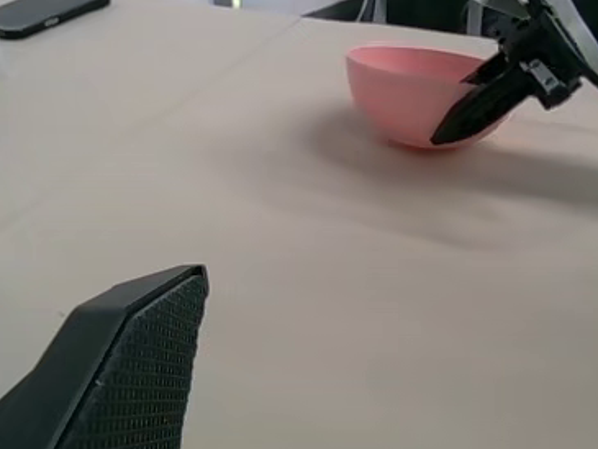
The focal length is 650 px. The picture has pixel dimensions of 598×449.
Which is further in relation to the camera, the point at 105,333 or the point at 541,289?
the point at 541,289

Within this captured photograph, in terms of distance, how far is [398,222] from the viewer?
1.267ft

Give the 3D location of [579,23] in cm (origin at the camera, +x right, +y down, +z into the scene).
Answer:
(16.7, -12.0, 36.9)

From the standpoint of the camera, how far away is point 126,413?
0.07 meters

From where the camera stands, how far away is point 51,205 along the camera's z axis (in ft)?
1.40

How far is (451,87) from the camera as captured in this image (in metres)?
0.41

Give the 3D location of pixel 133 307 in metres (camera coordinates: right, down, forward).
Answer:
(-0.020, 0.010, 0.081)

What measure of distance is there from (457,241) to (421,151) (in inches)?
4.41

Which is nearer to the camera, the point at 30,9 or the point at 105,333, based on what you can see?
the point at 105,333

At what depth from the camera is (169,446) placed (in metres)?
0.09

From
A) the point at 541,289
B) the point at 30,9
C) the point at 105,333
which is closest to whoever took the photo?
the point at 105,333

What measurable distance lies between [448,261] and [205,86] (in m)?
0.32

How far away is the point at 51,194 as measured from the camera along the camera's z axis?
17.21 inches

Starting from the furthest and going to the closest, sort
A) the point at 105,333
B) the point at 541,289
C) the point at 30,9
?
1. the point at 30,9
2. the point at 541,289
3. the point at 105,333

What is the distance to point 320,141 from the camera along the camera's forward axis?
1.578ft

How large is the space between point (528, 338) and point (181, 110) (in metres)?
0.35

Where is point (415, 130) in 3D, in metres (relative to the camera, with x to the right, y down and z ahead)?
(0.082, -0.066, 0.447)

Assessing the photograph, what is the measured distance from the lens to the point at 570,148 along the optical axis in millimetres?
457

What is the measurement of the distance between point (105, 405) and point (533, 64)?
1.229 ft

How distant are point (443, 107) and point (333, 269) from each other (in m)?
0.15

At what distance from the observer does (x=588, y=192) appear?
0.41 metres

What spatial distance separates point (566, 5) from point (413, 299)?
7.83 inches
